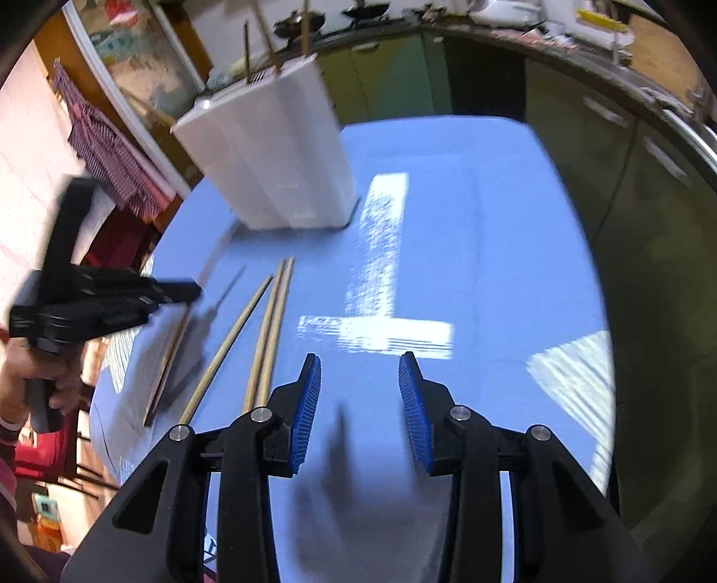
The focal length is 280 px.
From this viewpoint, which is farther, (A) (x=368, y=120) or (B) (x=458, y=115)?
(A) (x=368, y=120)

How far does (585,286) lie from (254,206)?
318 millimetres

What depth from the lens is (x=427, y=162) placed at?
0.29m

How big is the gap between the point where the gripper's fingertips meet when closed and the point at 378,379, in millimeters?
57

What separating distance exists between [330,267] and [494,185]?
0.614ft

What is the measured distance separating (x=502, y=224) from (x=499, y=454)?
0.21 m

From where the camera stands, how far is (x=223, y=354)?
22.4cm

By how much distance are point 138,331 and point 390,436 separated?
34.4cm

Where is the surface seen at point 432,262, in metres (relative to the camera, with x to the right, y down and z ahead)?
(0.062, -0.027, 0.216)

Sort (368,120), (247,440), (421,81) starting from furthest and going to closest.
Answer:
(368,120)
(421,81)
(247,440)

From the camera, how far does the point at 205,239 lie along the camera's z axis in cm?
33.5

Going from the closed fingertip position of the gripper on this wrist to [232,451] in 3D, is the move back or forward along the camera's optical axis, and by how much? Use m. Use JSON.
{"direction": "back", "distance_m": 0.069}

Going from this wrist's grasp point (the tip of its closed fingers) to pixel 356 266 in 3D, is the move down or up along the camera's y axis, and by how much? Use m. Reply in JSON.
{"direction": "up", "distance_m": 0.061}

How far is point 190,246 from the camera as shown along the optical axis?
1.116 ft

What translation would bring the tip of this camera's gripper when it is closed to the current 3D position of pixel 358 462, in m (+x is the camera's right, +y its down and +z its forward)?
(0.000, 0.070, 0.025)

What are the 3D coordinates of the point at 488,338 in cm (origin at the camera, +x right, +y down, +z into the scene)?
(9.1, 2.9, 17.2)

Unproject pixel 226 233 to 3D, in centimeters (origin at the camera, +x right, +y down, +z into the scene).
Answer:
(-16.7, -8.0, 32.3)

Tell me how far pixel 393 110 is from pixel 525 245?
1.57 m

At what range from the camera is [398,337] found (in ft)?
0.63

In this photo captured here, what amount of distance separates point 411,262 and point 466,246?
4.9 cm

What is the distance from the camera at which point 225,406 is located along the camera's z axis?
19.9cm

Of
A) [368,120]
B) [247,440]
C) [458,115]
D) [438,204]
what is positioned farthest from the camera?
[368,120]

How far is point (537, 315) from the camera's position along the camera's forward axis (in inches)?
6.61

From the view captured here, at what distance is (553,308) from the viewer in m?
0.17

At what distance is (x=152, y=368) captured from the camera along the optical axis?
0.24 m

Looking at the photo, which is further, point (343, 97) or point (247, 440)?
point (343, 97)
